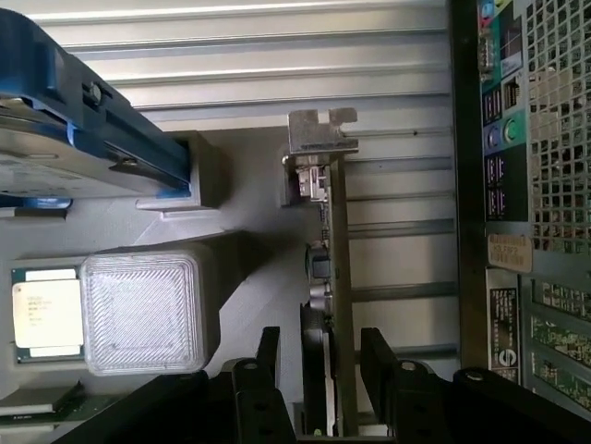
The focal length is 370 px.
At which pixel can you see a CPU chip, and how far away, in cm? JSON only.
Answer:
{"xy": [42, 310], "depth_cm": 20.4}

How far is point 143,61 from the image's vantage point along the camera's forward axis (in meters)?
0.225

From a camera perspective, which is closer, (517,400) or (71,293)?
(517,400)

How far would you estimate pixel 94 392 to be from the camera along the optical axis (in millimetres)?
219

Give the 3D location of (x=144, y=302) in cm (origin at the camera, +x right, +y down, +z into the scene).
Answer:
(-3.3, 1.7, 8.0)

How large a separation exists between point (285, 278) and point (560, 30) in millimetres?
174

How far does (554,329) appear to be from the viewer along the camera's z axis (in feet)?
0.597

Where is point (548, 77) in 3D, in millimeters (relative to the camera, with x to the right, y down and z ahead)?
(106, -63, 152)

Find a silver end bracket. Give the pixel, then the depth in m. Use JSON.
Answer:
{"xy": [320, 132], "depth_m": 0.102}

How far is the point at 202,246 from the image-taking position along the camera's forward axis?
0.091 meters

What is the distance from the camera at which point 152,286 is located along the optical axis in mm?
80

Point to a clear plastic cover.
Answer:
[143,310]

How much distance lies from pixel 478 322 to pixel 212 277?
17.9cm

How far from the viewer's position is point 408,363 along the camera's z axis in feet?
0.386

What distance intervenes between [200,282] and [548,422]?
84mm

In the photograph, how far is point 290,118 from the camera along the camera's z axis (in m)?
0.103

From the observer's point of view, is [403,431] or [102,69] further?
[102,69]

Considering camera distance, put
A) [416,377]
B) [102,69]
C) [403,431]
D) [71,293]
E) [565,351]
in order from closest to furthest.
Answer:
[403,431], [416,377], [565,351], [71,293], [102,69]

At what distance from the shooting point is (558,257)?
0.151 metres

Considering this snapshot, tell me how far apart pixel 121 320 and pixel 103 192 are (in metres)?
0.134
